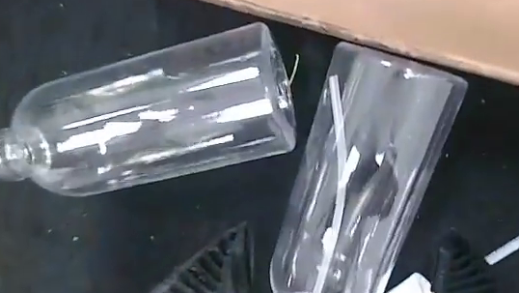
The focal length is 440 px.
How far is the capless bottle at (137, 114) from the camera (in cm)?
14.5
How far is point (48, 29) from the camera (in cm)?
17.3
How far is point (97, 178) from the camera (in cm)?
14.5
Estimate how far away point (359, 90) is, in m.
0.130
